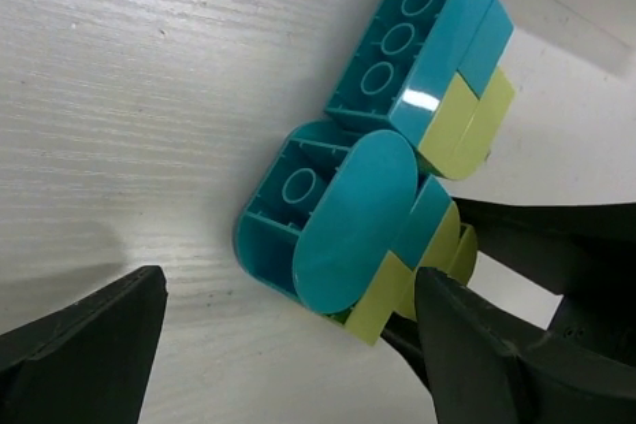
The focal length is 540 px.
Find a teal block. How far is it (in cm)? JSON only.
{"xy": [480, 62], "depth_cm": 19.2}
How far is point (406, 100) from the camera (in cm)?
17.2
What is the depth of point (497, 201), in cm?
28.4
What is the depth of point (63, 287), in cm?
14.7
